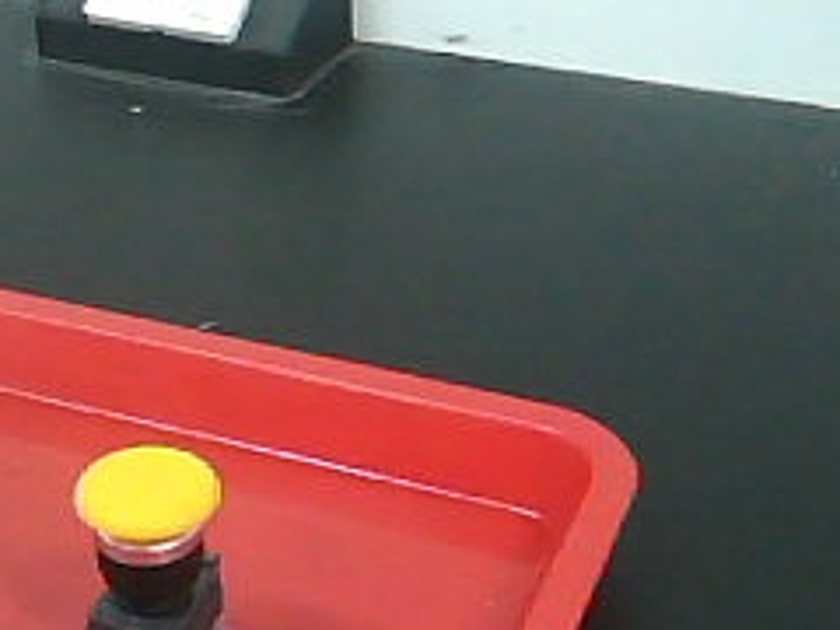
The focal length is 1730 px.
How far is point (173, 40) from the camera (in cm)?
87.4
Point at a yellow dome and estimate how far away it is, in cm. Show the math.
Pixel: (148, 491)
Edges: (75, 495), (218, 495)
Size in pixels = 218 − 75 = 143 px
Physical size ≈ 3.8 cm
Distance from the camera = focal length × physical size / size in pixels = 1730 × 3.8 / 143 = 46.0 cm
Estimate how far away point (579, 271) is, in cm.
71.6
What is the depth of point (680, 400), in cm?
63.3
